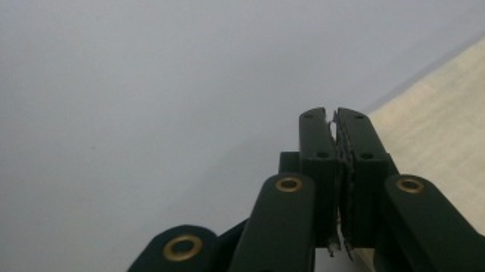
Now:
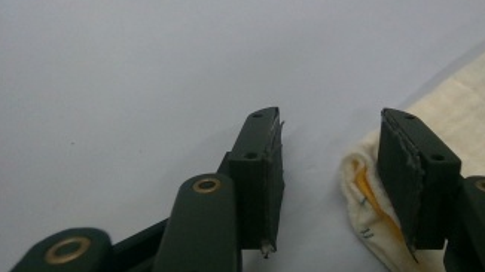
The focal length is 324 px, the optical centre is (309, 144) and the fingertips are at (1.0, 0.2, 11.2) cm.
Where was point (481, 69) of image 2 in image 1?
[447, 74]
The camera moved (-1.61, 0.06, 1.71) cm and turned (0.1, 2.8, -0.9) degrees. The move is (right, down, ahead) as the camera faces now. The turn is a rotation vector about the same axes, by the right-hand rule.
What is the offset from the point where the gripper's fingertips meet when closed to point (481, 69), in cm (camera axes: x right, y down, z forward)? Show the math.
Same point in image 1: (447, 74)
Lens distortion: small
Without the rotation = (447, 74) rotated by (-0.1, -2.8, 0.9) degrees = (430, 78)
Shift in x = 430 - 481 = -51 px
Pixels from centre = 430 - 309 = 121 px
Depth = (focal length * move right - pixels from centre * move ahead) / shift = (324 * (-1.61) - 121 * 1.71) / (-51) = (-521.64 - 206.91) / (-51) = -728.55 / (-51) = 14.3 cm
Right of the camera = (x - centre x) * depth / focal length = (481 - 309) * 14.3 / 324 = 7.6 cm
Down from the camera = (y - centre y) * depth / focal length = (69 - 144) * 14.3 / 324 = -3.3 cm
Offset = (right, down, depth) - fingertips = (7.6, -3.3, 14.3) - (1.0, 0.2, 11.2) = (6.6, -3.5, 3.1) cm
Between the fingers? no
